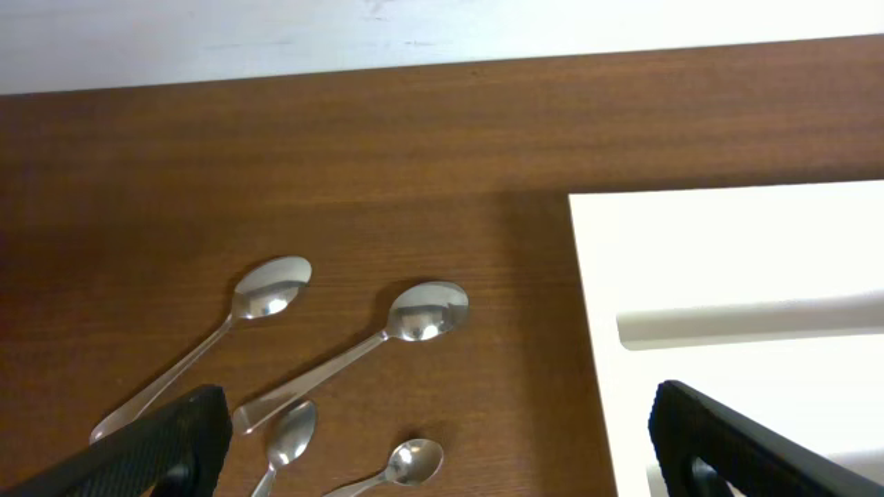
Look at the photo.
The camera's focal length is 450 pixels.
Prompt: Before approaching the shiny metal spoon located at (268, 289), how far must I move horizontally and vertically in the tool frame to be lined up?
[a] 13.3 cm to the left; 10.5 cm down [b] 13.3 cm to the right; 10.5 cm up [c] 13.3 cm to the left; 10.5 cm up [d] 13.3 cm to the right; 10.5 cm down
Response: [a] 13.3 cm to the left; 10.5 cm down

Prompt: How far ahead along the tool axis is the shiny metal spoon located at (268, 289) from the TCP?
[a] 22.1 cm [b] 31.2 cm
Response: [a] 22.1 cm

